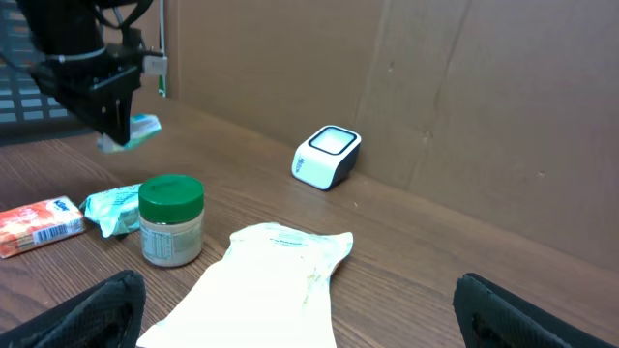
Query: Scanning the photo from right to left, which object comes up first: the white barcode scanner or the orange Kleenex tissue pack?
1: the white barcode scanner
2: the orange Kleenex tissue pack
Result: 1: the white barcode scanner
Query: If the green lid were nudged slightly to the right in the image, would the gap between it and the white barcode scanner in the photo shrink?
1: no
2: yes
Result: 2: yes
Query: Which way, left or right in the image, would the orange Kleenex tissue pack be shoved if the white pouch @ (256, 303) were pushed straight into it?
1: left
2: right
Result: 1: left
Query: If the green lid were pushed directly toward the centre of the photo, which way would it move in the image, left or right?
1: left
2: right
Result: 2: right
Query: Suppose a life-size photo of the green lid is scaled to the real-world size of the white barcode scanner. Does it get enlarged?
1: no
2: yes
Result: 2: yes
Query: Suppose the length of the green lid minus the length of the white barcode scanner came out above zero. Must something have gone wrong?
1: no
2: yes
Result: 2: yes
